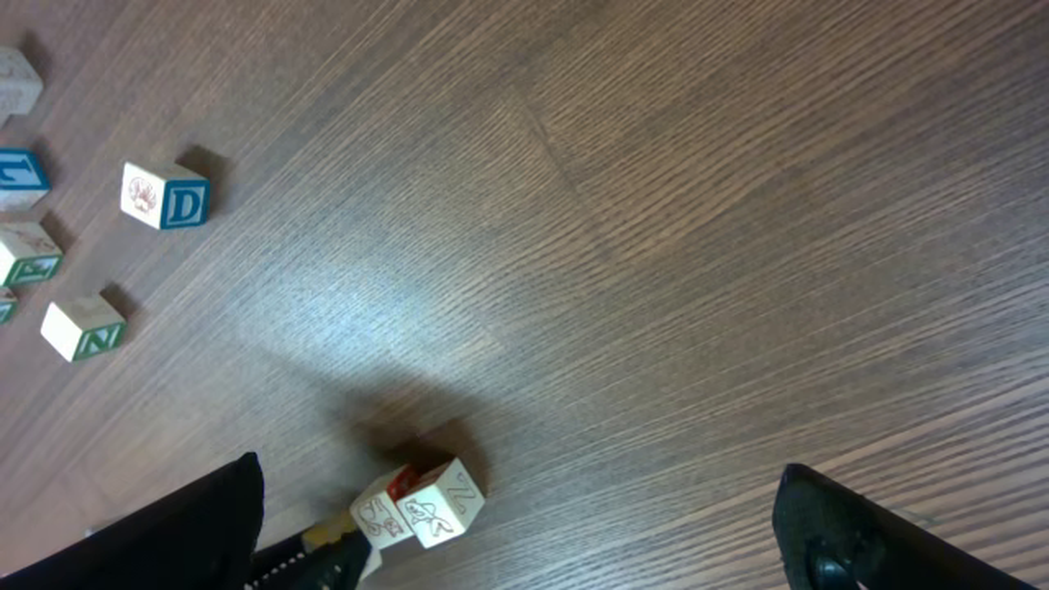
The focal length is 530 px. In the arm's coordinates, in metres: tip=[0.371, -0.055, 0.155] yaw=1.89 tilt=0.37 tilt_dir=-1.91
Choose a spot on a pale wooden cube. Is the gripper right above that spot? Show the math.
Pale wooden cube: pixel (443, 502)
Where the gripper would land: (625, 299)
Offset right in the picture: about -0.085 m
Offset up in the picture: about -0.108 m
Picture right, in the arm's axes = (cos(yaw), sin(yaw)) = (cos(1.89), sin(1.89)) = (-0.314, 0.949)
Picture up, in the arm's axes = (-sin(yaw), cos(yaw)) = (-0.949, -0.314)
Move = offset right * picture right + offset up * picture up = -0.085 * (-0.314, 0.949) + (-0.108) * (-0.949, -0.314) = (0.129, -0.047) m
Target = tip + move = (0.371, -0.055) + (0.129, -0.047) = (0.500, -0.102) m
Distance to move = sqrt(0.129^2 + (-0.047)^2) = 0.137 m
Lined up (within 0.02 m)? 0.137 >= 0.02, so no
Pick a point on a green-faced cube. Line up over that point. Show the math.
Green-faced cube: pixel (86, 326)
Where the gripper would land: (625, 299)
Offset right in the picture: about -0.343 m
Offset up in the picture: about -0.039 m
Picture right, in the arm's axes = (cos(yaw), sin(yaw)) = (cos(1.89), sin(1.89)) = (-0.314, 0.949)
Picture up, in the arm's axes = (-sin(yaw), cos(yaw)) = (-0.949, -0.314)
Move = offset right * picture right + offset up * picture up = -0.343 * (-0.314, 0.949) + (-0.039) * (-0.949, -0.314) = (0.145, -0.313) m
Target = tip + move = (0.371, -0.055) + (0.145, -0.313) = (0.516, -0.368) m
Distance to move = sqrt(0.145^2 + (-0.313)^2) = 0.345 m
Lined up before the move (within 0.02 m)? 0.345 >= 0.02, so no
